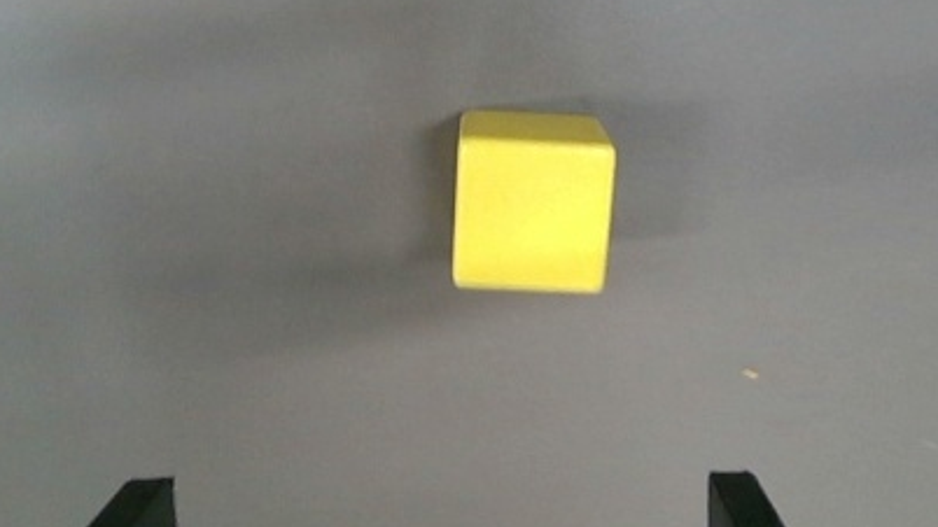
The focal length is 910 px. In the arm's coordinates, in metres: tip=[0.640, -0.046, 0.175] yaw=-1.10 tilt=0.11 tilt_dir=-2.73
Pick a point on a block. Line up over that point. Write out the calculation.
Block: at (535, 201)
Going straight down, the gripper lands at: (467, 259)
Error right in the picture ~ 0.022 m
Error up in the picture ~ 0.018 m
Picture right, in the arm's axes = (cos(yaw), sin(yaw)) = (cos(-1.10), sin(-1.10)) = (0.454, -0.891)
Picture up, in the arm's axes = (-sin(yaw), cos(yaw)) = (0.891, 0.454)
Move = error right * picture right + error up * picture up = 0.022 * (0.454, -0.891) + 0.018 * (0.891, 0.454) = (0.026, -0.011) m
Target = tip + move = (0.640, -0.046) + (0.026, -0.011) = (0.666, -0.057) m
Distance to move = sqrt(0.026**2 + (-0.011)**2) = 0.028 m
Lined up before moving (within 0.02 m)? 0.028 >= 0.02, so no
